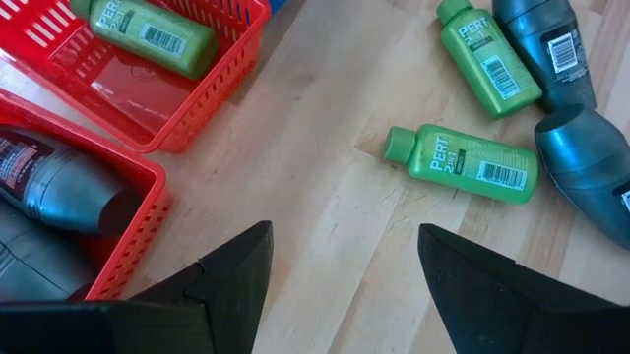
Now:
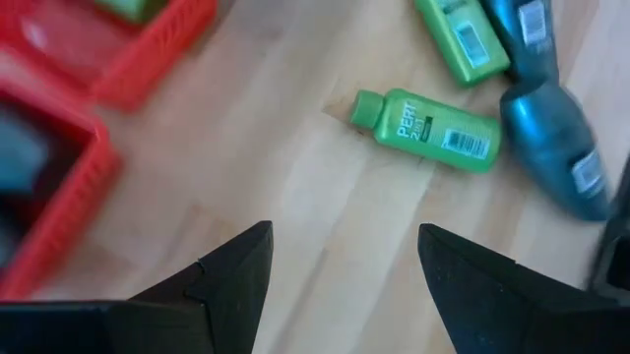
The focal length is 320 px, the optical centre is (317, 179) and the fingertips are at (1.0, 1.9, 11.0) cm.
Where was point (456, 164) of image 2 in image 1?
[492, 196]
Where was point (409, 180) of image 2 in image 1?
[444, 212]
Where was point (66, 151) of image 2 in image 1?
[130, 192]
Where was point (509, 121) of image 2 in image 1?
[545, 150]
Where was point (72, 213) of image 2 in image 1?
[132, 249]
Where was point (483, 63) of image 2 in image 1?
[514, 95]
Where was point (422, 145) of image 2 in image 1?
[457, 177]
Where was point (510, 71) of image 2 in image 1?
[543, 101]
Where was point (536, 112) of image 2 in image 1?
[575, 141]
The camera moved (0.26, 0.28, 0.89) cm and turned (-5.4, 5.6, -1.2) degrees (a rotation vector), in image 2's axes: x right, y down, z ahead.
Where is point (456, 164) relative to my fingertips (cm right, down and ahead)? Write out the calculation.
In image 1: (492, 196)
Lens distortion: small
Corrected for the turn = (492, 196) rotated by (5.4, -5.6, 1.2) degrees = (453, 169)
Parallax in y = 169 - 164 = 5 px, too small to triangulate
Depth ≈ 21.4 cm
Right of the camera = (x - centre x) × depth / focal length = (456 - 317) × 21.4 / 320 = 9.3 cm
Down from the camera = (y - centre y) × depth / focal length = (164 - 179) × 21.4 / 320 = -1.0 cm
From the fingertips = (right, down, depth) - fingertips = (9.3, -1.0, 21.4) - (1.0, 1.9, 11.0) = (8.3, -2.9, 10.4) cm
Between the fingers? no
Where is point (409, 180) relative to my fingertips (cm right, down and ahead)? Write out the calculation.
In image 1: (444, 212)
Lens distortion: small
Corrected for the turn = (444, 212) rotated by (5.4, -5.6, 1.2) degrees = (408, 183)
Parallax in y = 183 - 180 = 3 px, too small to triangulate
Depth ≈ 22.5 cm
Right of the camera = (x - centre x) × depth / focal length = (409 - 317) × 22.5 / 320 = 6.5 cm
Down from the camera = (y - centre y) × depth / focal length = (180 - 179) × 22.5 / 320 = 0.1 cm
From the fingertips = (right, down, depth) - fingertips = (6.5, 0.1, 22.5) - (1.0, 1.9, 11.0) = (5.5, -1.8, 11.5) cm
Between the fingers? no
